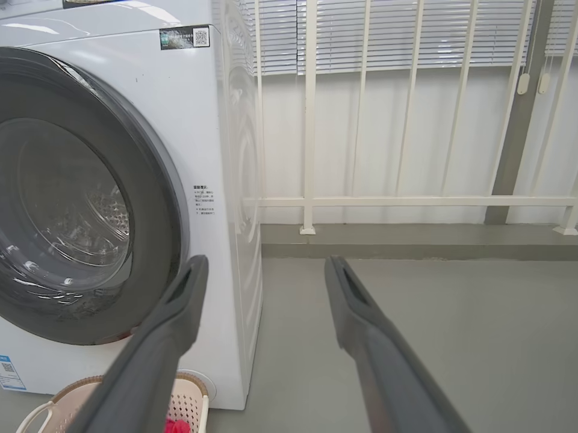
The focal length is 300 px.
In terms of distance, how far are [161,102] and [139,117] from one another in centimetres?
3.9

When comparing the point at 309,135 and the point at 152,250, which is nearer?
the point at 152,250

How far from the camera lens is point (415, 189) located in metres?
1.55

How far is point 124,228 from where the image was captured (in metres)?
0.52

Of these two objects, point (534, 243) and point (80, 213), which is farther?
point (534, 243)

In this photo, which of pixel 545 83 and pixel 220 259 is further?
pixel 545 83

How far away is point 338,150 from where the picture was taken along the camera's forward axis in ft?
5.09

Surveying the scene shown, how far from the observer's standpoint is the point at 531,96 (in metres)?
1.32

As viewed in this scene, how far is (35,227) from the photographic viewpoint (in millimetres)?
558

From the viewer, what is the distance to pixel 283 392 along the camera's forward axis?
70.3cm

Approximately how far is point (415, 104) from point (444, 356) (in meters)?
1.09

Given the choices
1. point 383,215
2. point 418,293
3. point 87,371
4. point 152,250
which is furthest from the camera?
point 383,215

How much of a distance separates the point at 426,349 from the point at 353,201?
82.1 cm

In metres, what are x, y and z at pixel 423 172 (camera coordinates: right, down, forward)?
(0.646, -0.208, 1.524)

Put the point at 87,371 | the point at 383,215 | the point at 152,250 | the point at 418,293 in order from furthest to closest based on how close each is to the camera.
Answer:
the point at 383,215 → the point at 418,293 → the point at 87,371 → the point at 152,250

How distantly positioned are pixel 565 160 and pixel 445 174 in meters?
0.51

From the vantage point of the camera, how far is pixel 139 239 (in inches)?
18.32

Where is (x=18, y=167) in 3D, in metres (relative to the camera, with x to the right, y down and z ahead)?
(-0.523, -0.098, 0.516)

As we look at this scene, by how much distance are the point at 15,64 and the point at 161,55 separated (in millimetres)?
204

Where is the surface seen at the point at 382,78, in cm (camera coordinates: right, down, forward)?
(41.7, -62.8, 144.2)

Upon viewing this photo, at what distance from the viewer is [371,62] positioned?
1361mm

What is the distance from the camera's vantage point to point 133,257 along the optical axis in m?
0.48

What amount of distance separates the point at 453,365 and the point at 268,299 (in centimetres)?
60.9
